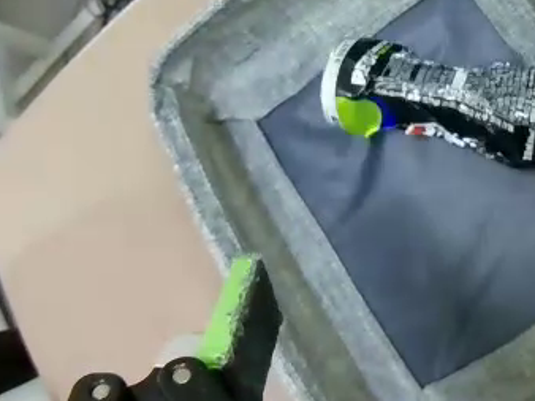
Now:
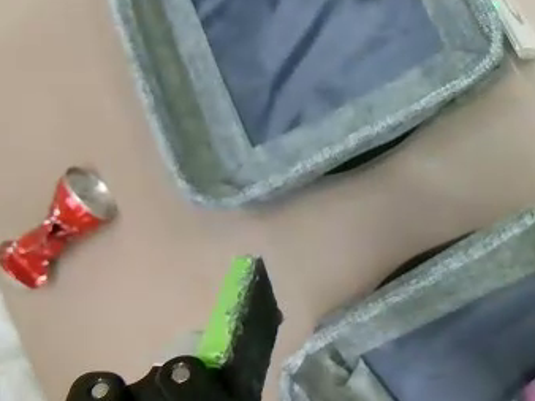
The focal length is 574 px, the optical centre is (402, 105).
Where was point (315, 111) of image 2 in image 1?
[496, 339]
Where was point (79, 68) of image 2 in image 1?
[171, 286]
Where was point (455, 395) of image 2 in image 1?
out of view
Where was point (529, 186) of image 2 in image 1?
out of view
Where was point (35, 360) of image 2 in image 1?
out of view
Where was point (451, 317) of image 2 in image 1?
out of view
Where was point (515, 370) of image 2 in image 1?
out of view
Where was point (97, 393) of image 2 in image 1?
on the gripper
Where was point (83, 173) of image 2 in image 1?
out of view
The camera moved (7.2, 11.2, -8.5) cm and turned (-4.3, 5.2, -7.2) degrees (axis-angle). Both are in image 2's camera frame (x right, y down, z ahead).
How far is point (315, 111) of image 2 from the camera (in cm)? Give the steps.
In image 1: (496, 339)
Lens distortion: too large to triangulate
Estimated depth ~ 41.2 cm
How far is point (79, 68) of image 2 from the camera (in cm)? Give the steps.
In image 1: (171, 286)
Lens distortion: too large to triangulate
Estimated depth ~ 45.8 cm
